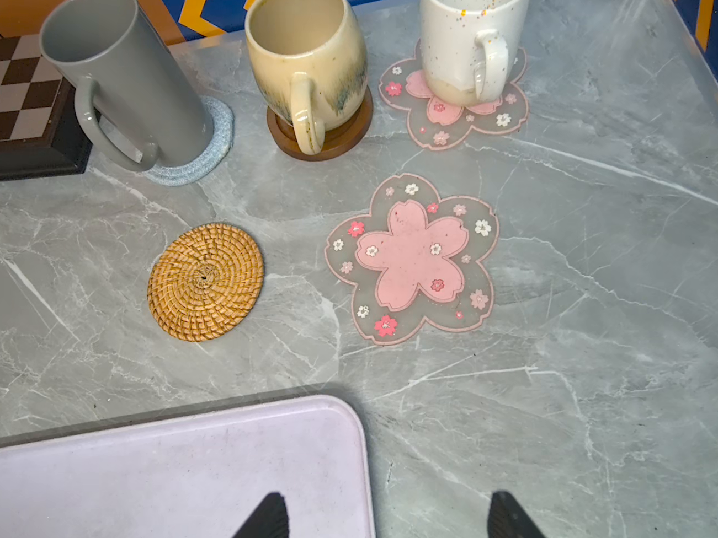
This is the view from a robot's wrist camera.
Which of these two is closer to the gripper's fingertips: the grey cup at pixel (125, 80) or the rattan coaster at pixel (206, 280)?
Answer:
The rattan coaster.
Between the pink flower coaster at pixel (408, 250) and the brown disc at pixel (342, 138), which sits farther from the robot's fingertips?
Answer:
The brown disc.
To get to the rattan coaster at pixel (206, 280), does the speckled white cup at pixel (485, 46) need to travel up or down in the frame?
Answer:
Down.
